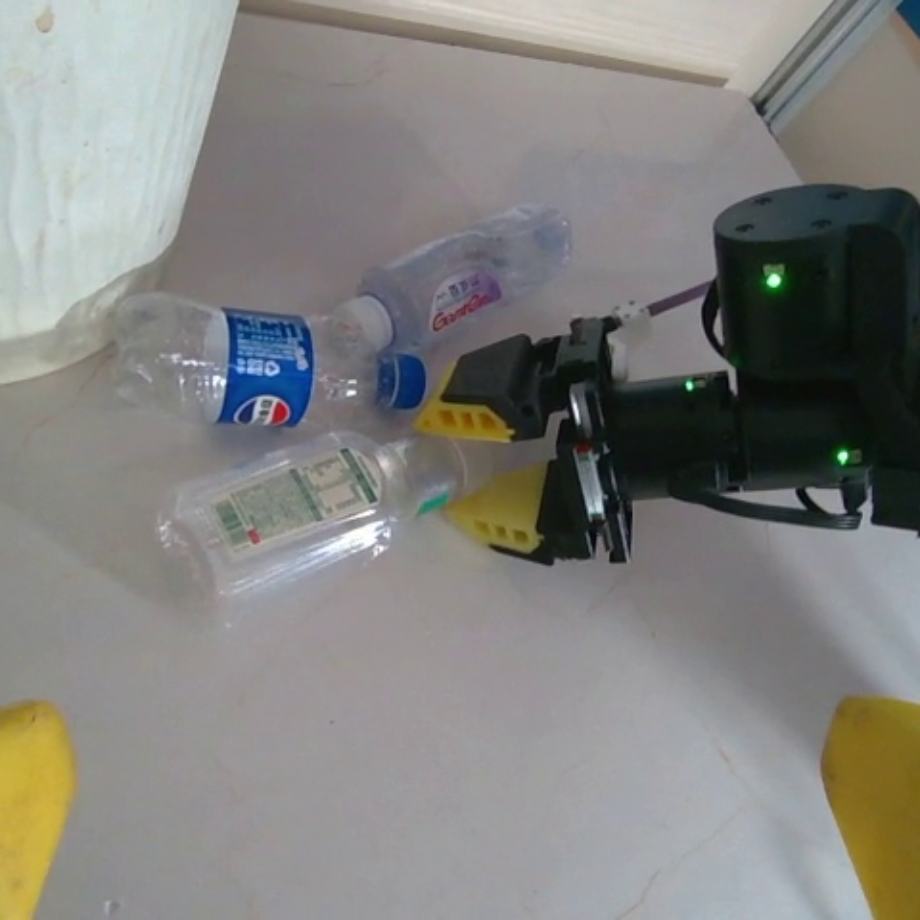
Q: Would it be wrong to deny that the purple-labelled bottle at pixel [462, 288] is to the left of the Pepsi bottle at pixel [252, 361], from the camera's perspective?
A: no
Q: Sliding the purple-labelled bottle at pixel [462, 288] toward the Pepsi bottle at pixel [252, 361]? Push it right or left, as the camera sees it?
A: left
